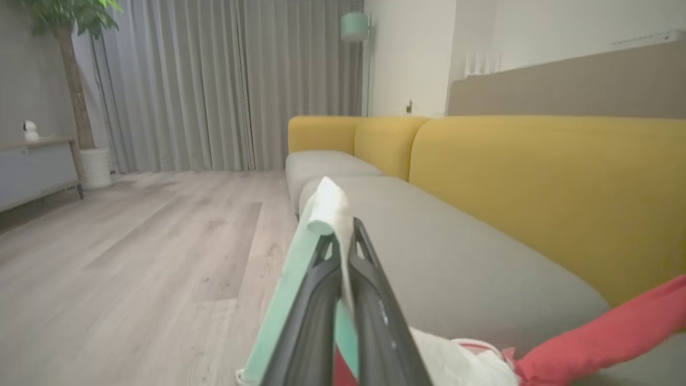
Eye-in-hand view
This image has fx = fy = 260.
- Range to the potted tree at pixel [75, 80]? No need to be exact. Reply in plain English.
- Measured from the camera, the potted tree at pixel [75, 80] is 2.2 metres away.
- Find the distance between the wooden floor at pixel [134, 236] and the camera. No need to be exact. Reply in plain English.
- The range from the camera to the wooden floor at pixel [134, 236] is 1.5 metres.
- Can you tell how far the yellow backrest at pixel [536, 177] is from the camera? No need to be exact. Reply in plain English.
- From the lens, the yellow backrest at pixel [536, 177] is about 0.7 metres away.
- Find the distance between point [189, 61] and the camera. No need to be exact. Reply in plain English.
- Measured from the camera, point [189, 61] is 2.9 metres away.
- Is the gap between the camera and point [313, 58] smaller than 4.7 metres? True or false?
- True.
